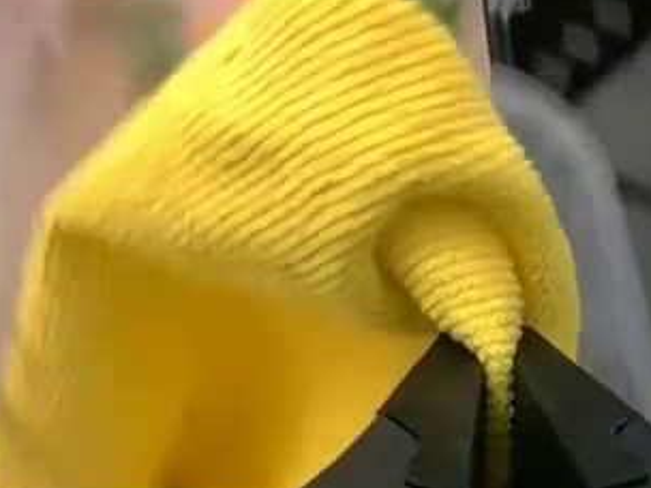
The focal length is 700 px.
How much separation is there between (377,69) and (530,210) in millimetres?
29

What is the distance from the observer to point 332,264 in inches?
3.85

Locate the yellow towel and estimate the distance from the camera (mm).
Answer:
[465, 290], 92 mm

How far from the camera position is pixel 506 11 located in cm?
49.8

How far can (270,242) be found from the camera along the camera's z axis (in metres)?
0.100

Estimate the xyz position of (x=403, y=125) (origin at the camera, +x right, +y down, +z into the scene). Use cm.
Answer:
(1.1, -1.6, 9.4)

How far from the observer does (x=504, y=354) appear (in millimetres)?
90

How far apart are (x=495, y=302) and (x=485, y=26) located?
43.2 centimetres

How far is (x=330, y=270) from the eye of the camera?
0.098m

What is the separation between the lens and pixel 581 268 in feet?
0.670

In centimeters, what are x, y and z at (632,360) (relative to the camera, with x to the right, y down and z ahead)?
(8.8, 3.4, 18.9)

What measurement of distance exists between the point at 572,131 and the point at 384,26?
0.139 m

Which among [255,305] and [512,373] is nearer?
[512,373]

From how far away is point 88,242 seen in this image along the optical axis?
0.384 ft

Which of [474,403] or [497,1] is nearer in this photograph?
[474,403]

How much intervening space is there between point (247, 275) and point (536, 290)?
0.042m

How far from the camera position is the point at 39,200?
11.81 inches

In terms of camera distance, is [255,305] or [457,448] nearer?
[457,448]
